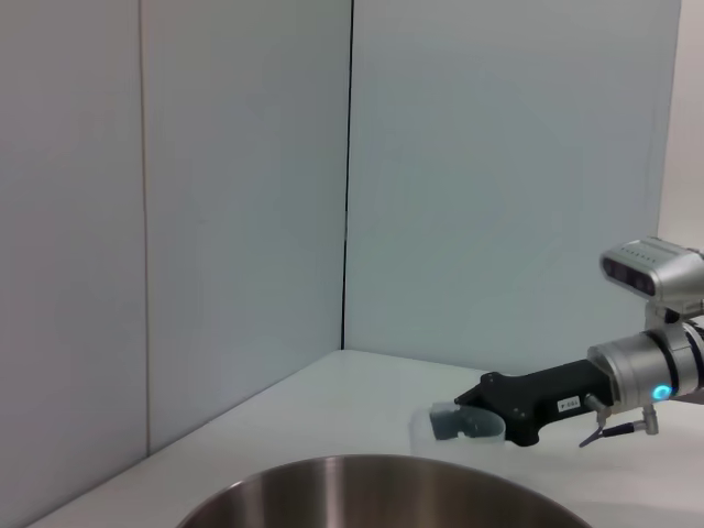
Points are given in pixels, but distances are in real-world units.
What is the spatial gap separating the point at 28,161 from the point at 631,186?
0.649m

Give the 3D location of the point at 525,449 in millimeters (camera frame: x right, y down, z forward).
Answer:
(175, 177, 653)

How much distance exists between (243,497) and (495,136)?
61.9 centimetres

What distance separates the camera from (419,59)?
34.76 inches

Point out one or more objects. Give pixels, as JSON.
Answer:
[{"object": "grain cup", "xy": [459, 420]}]

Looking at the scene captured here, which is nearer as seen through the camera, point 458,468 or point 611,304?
point 458,468

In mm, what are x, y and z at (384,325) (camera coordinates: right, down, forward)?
(57, 84, 956)

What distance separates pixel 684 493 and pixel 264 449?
371 mm

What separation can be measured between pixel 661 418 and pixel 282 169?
0.507 m

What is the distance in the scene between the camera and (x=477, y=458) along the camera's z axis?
49.9 centimetres

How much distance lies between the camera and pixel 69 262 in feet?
1.701

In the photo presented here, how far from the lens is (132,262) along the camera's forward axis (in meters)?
0.578

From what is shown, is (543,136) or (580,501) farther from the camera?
(543,136)

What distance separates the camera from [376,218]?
939 millimetres

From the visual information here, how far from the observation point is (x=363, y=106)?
0.924 m

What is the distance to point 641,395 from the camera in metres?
0.518

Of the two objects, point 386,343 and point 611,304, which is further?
point 386,343

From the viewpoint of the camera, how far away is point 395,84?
35.46 inches
